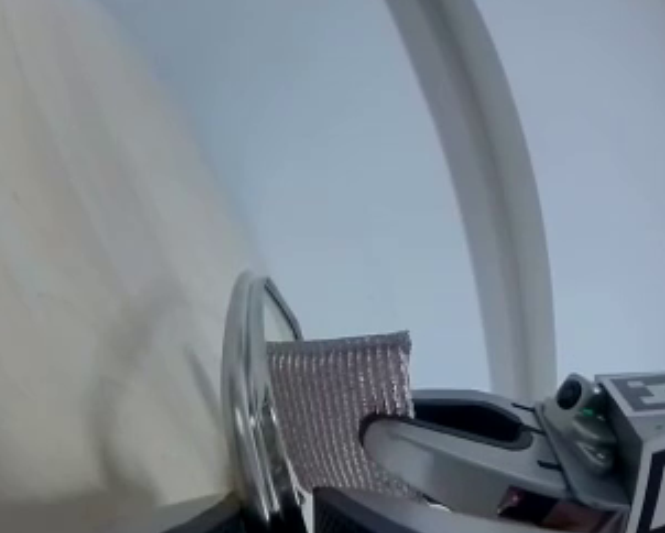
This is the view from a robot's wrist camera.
Prompt: Could you estimate how far the surface at (461,139) is from the camera, in millimeters?
Response: 937 mm

Prompt: Tell me how far into the scene the surface at (64,443) sits, measured from the camera. Measure in millimeters.
Response: 78 mm

Prompt: Along the viewing direction, how far away is the surface at (331,150), in millimeters?
Response: 877 mm

Prompt: What's the depth to the surface at (100,349), in millimeters?
Response: 118 mm

